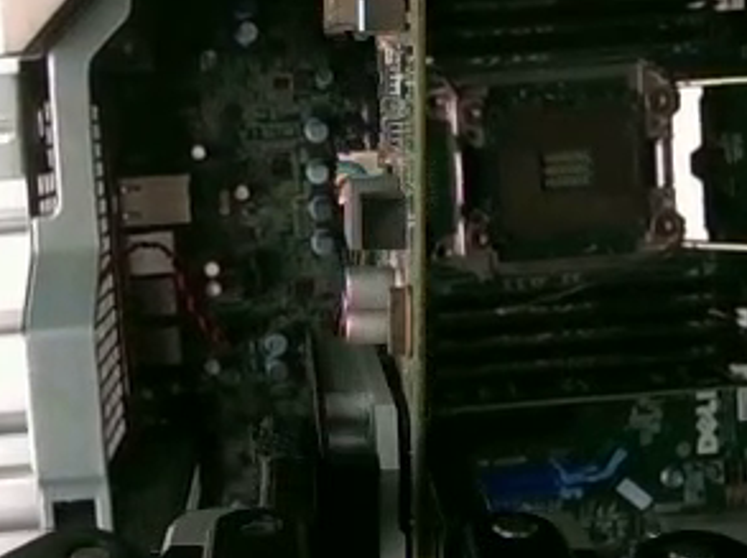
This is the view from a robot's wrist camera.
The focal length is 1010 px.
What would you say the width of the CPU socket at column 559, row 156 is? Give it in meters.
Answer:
0.080 meters.
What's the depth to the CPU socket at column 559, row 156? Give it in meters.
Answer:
0.374 meters.
